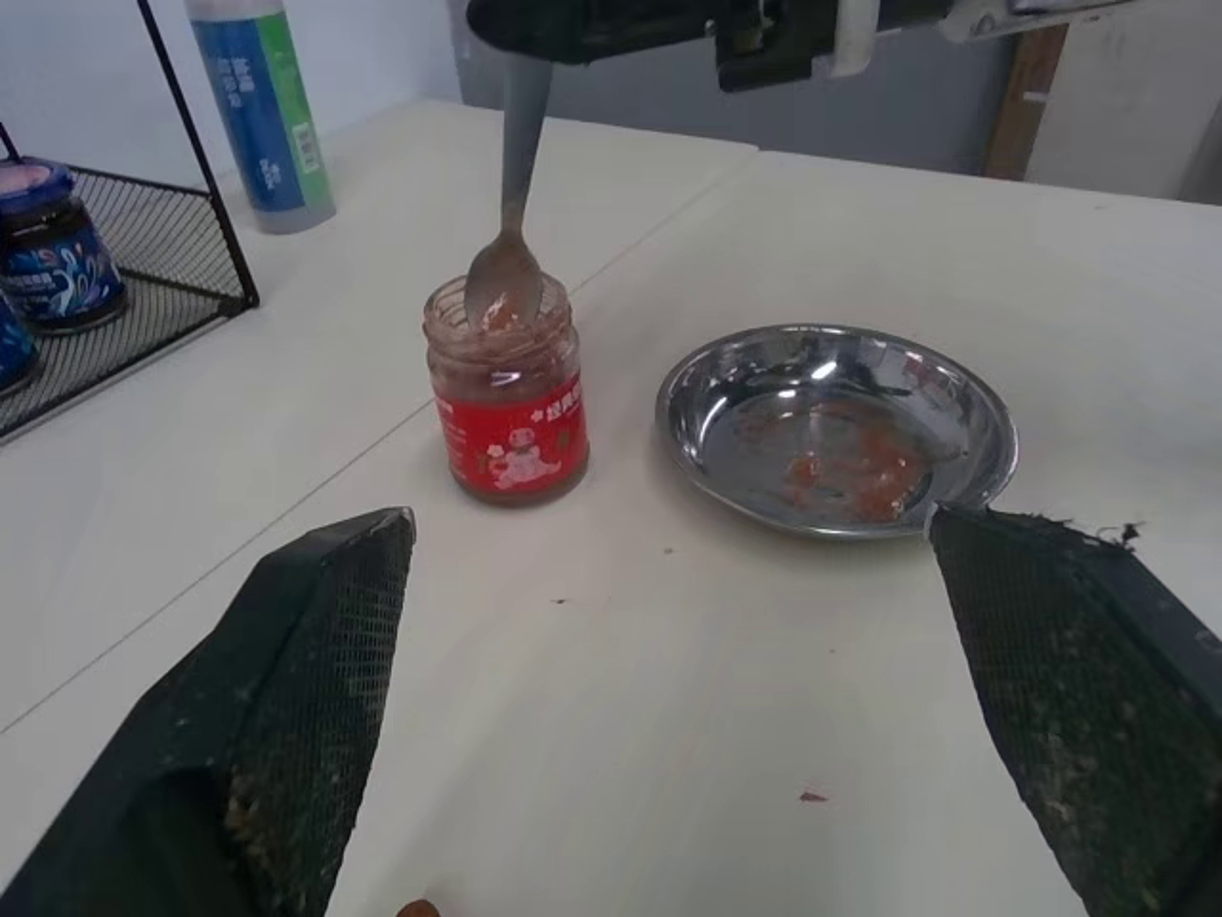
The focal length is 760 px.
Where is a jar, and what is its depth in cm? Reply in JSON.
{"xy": [506, 386], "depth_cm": 27.1}
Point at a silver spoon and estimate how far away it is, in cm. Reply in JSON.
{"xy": [503, 297], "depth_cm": 27.0}
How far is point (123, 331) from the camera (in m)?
0.420
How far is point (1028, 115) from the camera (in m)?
0.796
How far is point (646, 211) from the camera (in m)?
0.535
